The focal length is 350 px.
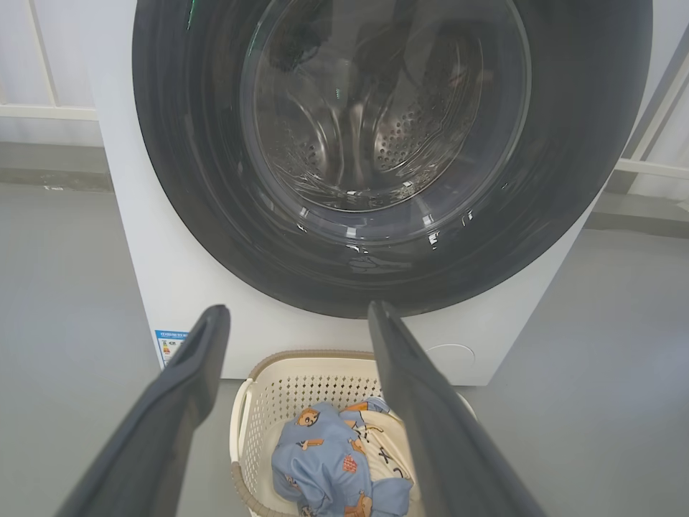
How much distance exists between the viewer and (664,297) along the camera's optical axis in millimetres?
1048

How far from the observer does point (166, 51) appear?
28.6 cm

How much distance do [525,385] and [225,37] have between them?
29.09 inches

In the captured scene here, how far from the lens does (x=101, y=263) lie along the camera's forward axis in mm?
785

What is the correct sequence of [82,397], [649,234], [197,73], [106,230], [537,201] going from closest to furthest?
[197,73], [537,201], [82,397], [106,230], [649,234]

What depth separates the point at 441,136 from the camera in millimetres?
439

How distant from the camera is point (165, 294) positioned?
1.523 ft

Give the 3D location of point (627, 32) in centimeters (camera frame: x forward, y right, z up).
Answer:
(30.4, 23.4, 18.7)

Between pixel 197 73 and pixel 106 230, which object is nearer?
pixel 197 73

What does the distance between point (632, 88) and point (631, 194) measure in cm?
155.1

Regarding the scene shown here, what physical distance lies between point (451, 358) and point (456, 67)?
43.0 cm

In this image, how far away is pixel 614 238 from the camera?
1.332m

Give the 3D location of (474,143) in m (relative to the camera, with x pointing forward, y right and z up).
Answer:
(0.433, 0.150, 0.135)

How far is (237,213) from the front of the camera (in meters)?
0.383

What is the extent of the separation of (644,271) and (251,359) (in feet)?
4.005

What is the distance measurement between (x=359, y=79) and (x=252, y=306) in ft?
1.050

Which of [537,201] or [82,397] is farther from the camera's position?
[82,397]

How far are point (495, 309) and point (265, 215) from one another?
36.5cm

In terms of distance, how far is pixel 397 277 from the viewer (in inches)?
17.54

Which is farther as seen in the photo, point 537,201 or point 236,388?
point 236,388

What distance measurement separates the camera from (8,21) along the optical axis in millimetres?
831

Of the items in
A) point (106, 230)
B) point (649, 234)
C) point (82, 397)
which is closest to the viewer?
point (82, 397)

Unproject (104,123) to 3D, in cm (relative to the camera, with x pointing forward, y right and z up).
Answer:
(33.3, -24.4, 13.7)
